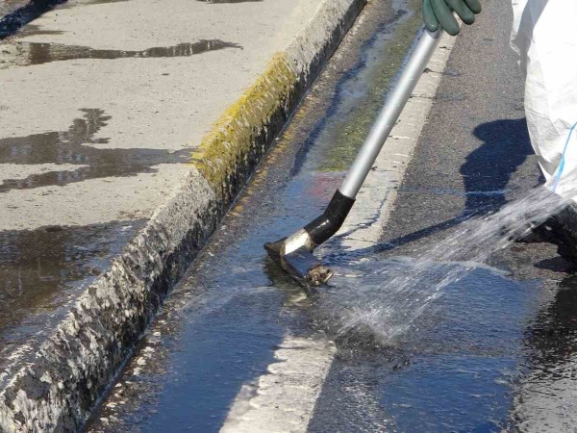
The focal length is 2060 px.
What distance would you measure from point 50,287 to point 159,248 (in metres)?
0.72

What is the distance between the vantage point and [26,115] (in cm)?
737

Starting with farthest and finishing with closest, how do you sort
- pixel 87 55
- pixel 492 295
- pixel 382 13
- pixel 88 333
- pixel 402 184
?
pixel 382 13, pixel 87 55, pixel 402 184, pixel 492 295, pixel 88 333

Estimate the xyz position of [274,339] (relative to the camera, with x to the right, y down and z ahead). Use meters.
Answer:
(-0.04, 0.31, 5.27)

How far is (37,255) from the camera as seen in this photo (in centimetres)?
534

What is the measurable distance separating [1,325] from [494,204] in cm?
281

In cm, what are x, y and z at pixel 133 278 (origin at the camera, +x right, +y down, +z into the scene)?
(-40, 16, 530)

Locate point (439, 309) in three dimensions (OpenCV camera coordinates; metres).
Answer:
(0.41, 0.25, 5.63)

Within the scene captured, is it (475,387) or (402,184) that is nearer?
(475,387)

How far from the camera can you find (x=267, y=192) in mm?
7239

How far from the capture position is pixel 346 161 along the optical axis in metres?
7.85

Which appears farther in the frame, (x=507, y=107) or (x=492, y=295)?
(x=507, y=107)

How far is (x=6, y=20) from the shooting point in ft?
33.4

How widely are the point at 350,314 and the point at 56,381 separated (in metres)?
1.41

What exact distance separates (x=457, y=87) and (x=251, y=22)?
112 centimetres

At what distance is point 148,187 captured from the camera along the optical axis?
6.26 metres

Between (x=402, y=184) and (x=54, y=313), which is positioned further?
(x=402, y=184)

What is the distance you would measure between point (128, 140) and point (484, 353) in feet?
7.13

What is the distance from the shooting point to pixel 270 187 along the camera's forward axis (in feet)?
24.1

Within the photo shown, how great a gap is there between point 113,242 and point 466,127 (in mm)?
3485

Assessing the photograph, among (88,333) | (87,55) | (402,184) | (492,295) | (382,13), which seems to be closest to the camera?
(88,333)

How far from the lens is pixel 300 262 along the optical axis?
19.2ft

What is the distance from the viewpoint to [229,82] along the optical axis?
8.37 metres
